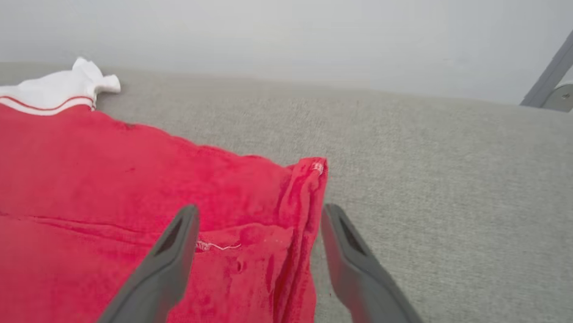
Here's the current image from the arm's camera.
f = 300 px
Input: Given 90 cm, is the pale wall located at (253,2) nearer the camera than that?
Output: Yes.
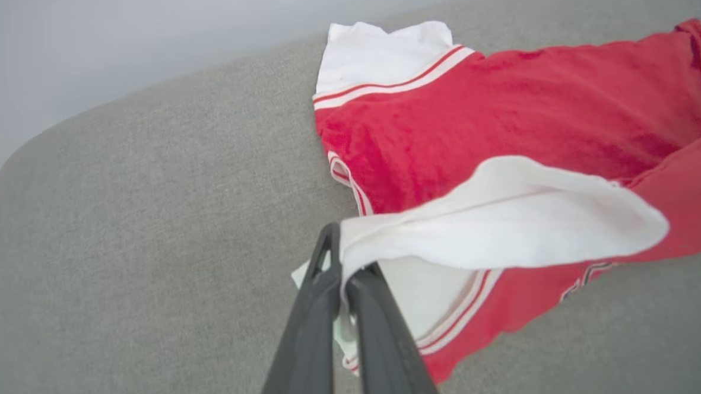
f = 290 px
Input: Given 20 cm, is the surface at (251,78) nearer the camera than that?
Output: No.
